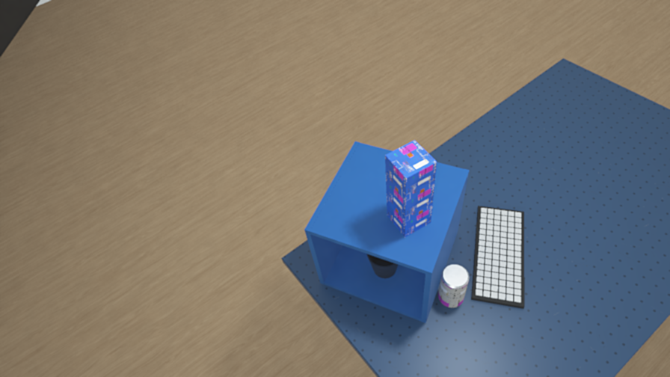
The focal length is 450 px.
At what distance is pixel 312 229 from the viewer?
1.053 m

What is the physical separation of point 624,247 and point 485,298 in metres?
0.422

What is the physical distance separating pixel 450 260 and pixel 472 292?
11.4cm

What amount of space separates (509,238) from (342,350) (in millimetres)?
1008

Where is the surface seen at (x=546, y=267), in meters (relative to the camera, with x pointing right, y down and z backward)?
(0.573, 0.213, -1.224)

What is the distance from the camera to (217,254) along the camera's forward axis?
2.349 meters

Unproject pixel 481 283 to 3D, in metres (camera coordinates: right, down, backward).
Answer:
(0.388, 0.251, -1.203)

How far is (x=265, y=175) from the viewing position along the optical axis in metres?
2.652

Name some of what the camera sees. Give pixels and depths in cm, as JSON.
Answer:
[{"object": "can", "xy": [453, 285], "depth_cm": 109.2}, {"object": "box", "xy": [410, 187], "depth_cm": 87.8}, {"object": "keyboard", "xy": [499, 257], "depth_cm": 124.2}]

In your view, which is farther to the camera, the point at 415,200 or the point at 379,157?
the point at 379,157

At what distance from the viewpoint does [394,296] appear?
1207 mm

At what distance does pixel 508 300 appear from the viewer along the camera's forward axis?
116.3cm

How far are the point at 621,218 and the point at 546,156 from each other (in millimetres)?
286

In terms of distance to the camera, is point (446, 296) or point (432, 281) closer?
point (432, 281)

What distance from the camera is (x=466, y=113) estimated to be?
9.134ft

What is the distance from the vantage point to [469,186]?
1418mm

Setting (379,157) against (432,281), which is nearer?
(432,281)

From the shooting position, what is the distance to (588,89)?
5.331 ft
